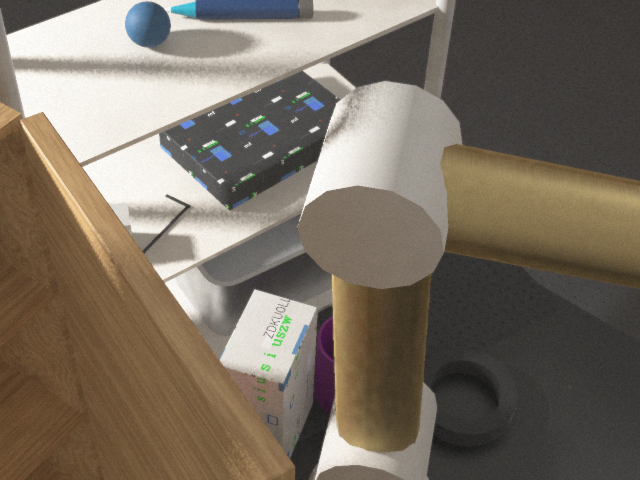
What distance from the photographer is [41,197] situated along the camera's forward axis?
1.902ft

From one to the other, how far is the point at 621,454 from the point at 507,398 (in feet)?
0.43

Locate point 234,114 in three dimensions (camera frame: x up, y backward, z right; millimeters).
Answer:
(133, -1094, -90)

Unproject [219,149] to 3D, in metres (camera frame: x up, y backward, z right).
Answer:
(0.092, -1.057, -0.103)

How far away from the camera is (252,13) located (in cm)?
93.9

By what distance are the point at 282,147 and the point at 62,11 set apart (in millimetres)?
2089

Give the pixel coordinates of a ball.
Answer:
[147,24]

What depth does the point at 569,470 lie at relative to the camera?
1.07 metres

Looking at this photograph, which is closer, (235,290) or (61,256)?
(61,256)

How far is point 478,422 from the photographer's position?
42.36 inches

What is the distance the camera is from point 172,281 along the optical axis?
1214 mm

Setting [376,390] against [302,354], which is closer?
[376,390]

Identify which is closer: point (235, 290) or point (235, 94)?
point (235, 94)

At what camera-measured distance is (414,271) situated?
2.218 ft

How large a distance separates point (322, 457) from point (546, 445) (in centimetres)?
29.9

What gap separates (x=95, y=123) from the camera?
847 mm

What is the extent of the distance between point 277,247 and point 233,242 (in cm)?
24.2

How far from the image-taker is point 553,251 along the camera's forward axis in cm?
68.2
